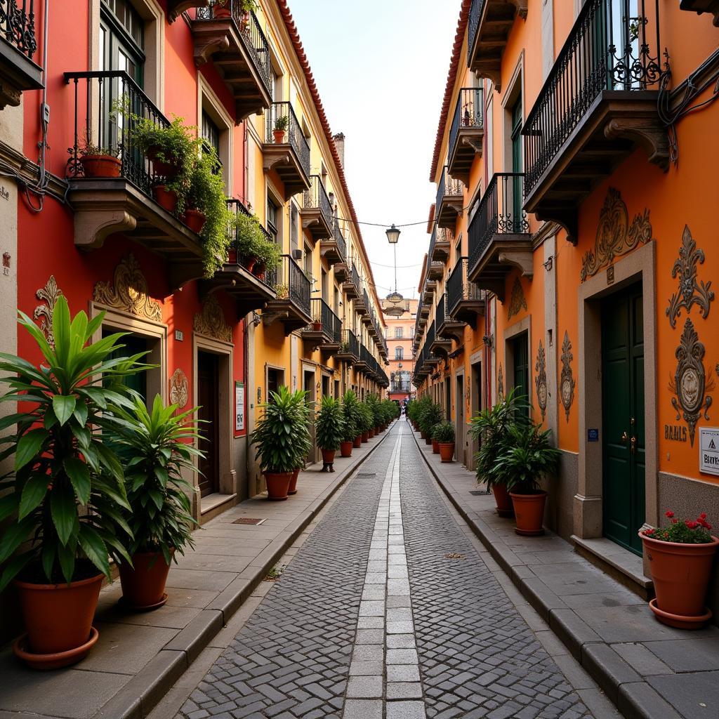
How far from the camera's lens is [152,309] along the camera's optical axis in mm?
6801

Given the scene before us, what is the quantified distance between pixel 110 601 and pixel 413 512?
5885 millimetres

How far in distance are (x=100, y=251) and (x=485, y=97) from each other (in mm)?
9335

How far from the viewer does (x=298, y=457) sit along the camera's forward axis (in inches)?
409

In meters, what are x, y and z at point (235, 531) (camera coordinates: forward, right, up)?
(7.74, -1.66, -2.30)

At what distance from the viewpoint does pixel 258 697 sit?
359 centimetres

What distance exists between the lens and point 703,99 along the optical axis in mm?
4172

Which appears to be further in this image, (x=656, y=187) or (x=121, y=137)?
(x=121, y=137)

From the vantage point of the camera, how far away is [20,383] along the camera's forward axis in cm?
379

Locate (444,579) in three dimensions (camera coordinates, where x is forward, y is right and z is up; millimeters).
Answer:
(6066, 894, -2307)

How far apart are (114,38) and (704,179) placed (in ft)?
20.0

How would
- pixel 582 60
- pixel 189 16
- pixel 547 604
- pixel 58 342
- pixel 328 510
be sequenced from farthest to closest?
pixel 328 510
pixel 189 16
pixel 582 60
pixel 547 604
pixel 58 342

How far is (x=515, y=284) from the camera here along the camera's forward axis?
983 cm

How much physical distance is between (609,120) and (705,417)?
245cm

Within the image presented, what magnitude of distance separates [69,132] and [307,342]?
37.2 feet

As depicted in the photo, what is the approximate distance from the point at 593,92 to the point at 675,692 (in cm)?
495

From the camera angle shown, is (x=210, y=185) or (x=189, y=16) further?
(x=189, y=16)

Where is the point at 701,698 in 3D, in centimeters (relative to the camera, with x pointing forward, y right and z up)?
(321, 189, -188)

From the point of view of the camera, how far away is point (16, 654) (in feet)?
12.1

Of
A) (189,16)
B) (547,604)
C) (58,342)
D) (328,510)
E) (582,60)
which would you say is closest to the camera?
(58,342)

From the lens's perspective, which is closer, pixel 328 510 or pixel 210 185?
pixel 210 185

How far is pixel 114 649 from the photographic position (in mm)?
3965

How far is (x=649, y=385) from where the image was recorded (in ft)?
16.4
